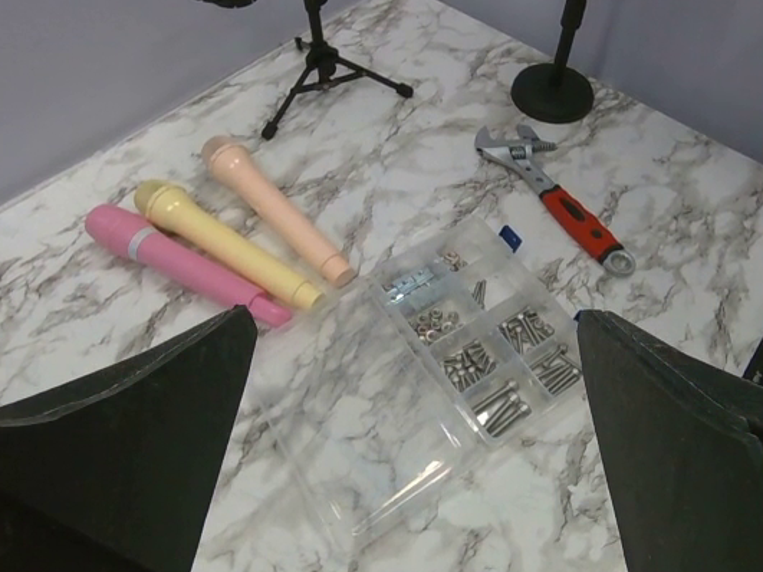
**If a grasp were aimed at the exact centre of this view, on which side of the pink microphone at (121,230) would the gripper close, left or right?**
right

**Assuming grippers parked at each side edge of the image and the closer one picks things up, will the right gripper pick up the pink microphone?**
no

